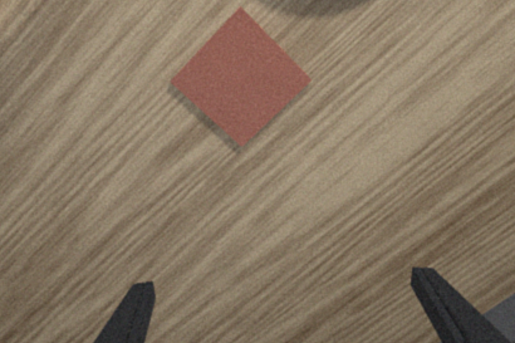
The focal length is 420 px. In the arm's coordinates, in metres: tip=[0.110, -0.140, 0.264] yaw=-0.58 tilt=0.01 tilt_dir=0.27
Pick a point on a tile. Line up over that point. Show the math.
Tile: at (240, 78)
Spot straight below the gripper: (249, 70)
Error right in the picture ≈ -0.010 m
Error up in the picture ≈ -0.007 m
Picture right, in the arm's axes = (cos(yaw), sin(yaw)) = (cos(-0.58), sin(-0.58)) = (0.836, -0.548)
Picture up, in the arm's axes = (-sin(yaw), cos(yaw)) = (0.548, 0.836)
Move = error right * picture right + error up * picture up = -0.010 * (0.836, -0.548) + (-0.007) * (0.548, 0.836) = (-0.012, 0.000) m
Target = tip + move = (0.110, -0.140) + (-0.012, 0.000) = (0.098, -0.140) m
Distance to move = sqrt((-0.012)^2 + 0.000^2) = 0.012 m
Lined up before moving (within 0.02 m)? 0.012 < 0.02, so yes
